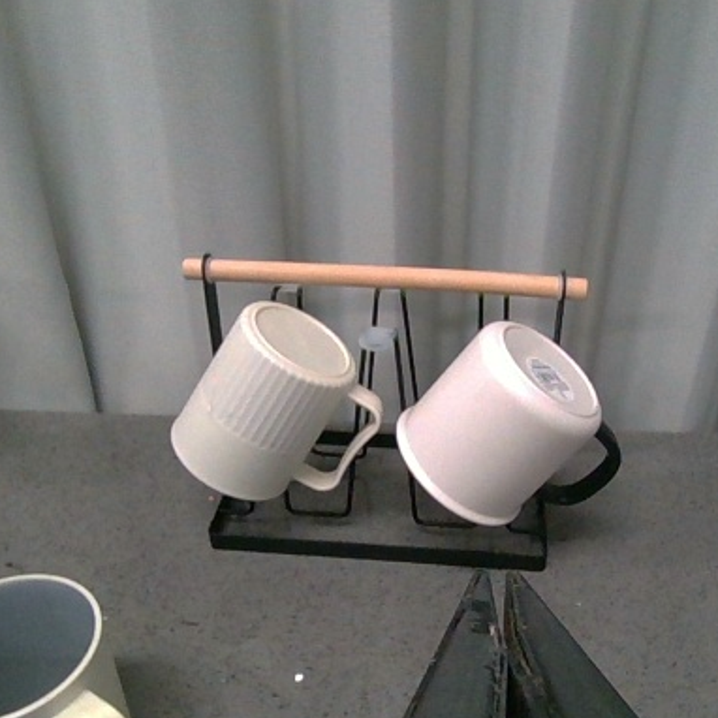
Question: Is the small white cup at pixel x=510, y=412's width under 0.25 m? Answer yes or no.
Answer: yes

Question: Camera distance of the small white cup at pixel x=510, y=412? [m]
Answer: 0.400

